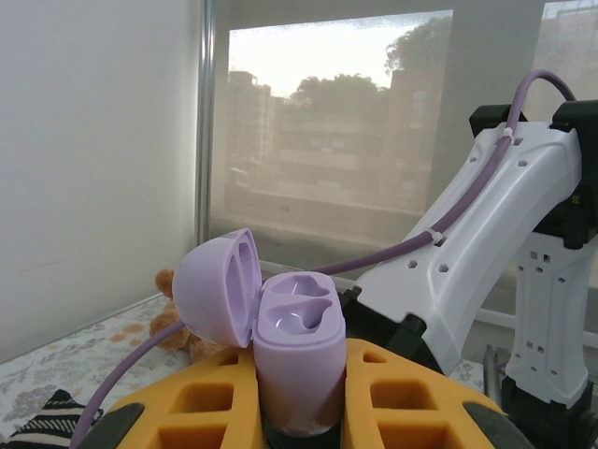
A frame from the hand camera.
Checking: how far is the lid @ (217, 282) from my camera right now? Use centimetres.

Its depth is about 7.7 centimetres.

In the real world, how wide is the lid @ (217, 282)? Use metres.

Roughly 0.022 metres.

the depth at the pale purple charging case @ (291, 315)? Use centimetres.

I'd estimate 8.4 centimetres.

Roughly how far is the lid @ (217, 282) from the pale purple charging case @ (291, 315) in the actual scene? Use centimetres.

Best guess: 1.9 centimetres.

